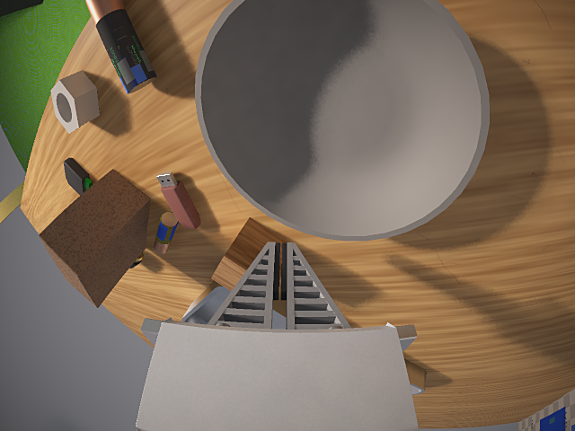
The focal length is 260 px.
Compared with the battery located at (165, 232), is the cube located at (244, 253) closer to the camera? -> yes
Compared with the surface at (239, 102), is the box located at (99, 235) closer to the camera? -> no
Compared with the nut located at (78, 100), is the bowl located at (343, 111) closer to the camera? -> yes
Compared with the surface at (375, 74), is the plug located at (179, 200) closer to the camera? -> no
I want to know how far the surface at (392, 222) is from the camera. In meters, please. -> 0.102 m
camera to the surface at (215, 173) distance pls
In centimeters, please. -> 14.8 cm
